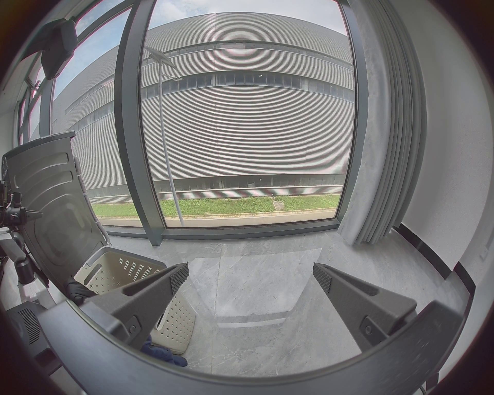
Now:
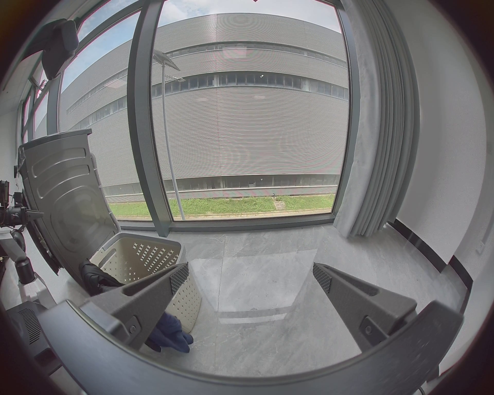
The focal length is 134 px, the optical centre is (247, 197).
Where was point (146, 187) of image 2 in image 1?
[135, 193]
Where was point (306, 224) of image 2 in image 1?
[308, 231]
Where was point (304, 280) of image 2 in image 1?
[307, 295]
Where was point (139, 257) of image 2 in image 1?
[126, 272]
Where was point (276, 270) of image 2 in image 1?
[277, 284]
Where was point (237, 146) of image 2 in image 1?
[234, 147]
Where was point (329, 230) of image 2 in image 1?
[333, 236]
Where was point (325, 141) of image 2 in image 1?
[330, 141]
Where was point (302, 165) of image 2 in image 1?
[306, 168]
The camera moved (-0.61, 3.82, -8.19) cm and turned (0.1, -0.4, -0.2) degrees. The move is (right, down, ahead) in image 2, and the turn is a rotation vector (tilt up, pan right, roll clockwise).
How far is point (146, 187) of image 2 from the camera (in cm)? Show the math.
Same point in image 1: (135, 193)
Lens distortion: too large to triangulate
Depth by eye ≈ 74.7 cm
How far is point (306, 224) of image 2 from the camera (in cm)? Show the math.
Same point in image 1: (308, 231)
Lens distortion: small
With the camera's turn undone = (308, 231) rotated by (-0.1, 0.4, 0.2) degrees = (309, 232)
Parallax in y = 232 − 224 = 8 px, too small to triangulate
Depth by eye ≈ 105.0 cm
